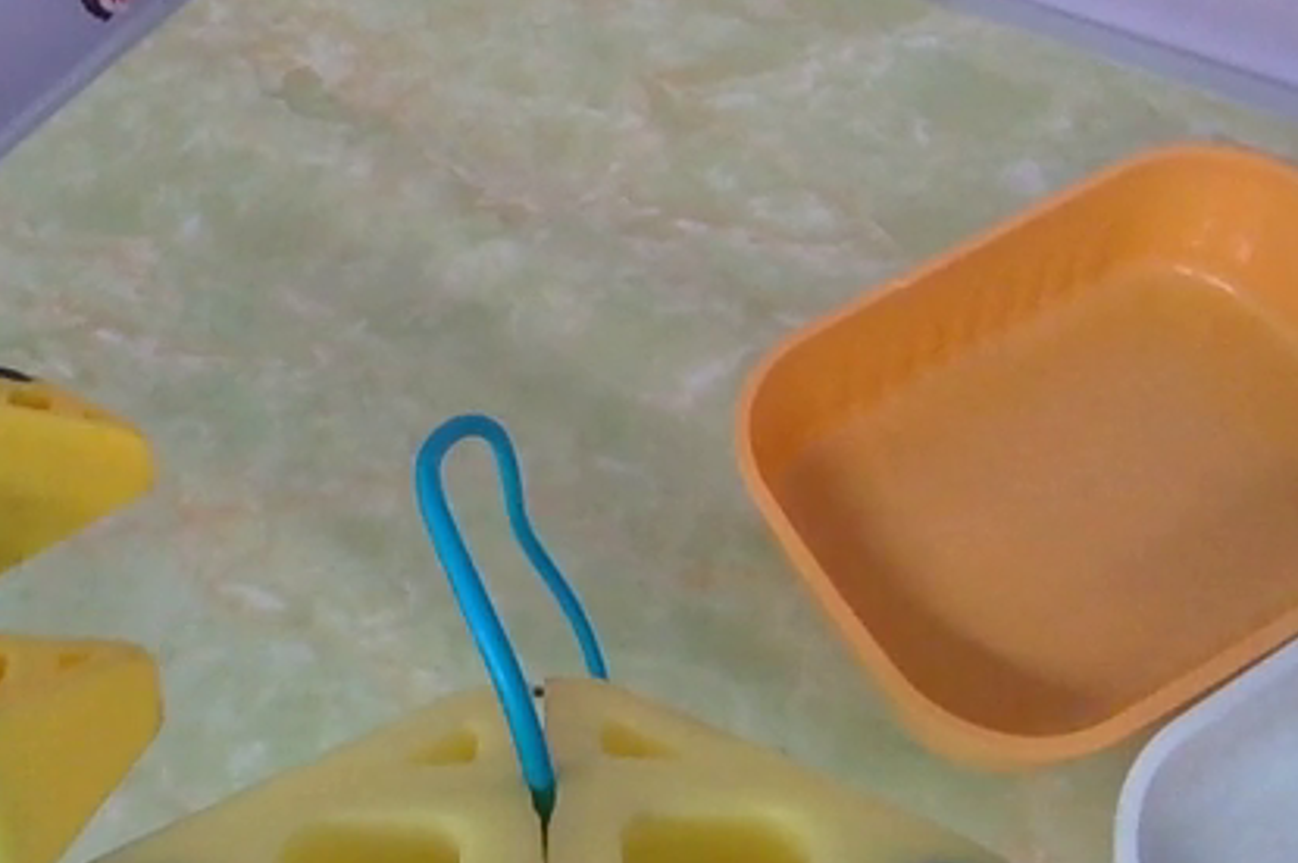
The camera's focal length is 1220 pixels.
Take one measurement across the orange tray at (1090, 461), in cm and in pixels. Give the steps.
Actual size ≈ 16.7 cm
Edge pixels: (1014, 224), (1273, 648)
Size in pixels = √((1273 - 1014)² + (648 - 224)²) = 497 px
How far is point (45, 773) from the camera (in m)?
0.172
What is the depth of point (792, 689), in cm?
42.7
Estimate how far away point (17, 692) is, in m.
0.171
